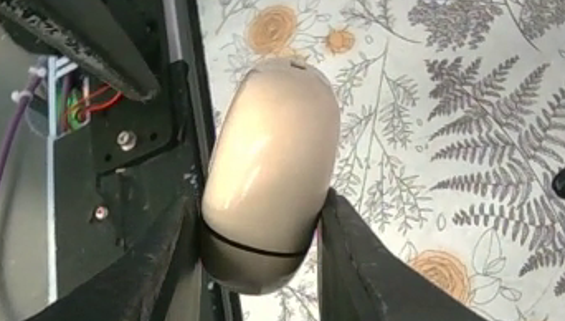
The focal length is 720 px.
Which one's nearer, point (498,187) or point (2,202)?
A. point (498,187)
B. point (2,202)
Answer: A.
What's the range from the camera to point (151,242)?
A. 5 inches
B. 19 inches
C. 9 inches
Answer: A.
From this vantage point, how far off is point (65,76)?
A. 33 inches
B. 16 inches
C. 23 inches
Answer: C.
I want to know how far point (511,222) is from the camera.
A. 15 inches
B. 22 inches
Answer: A.
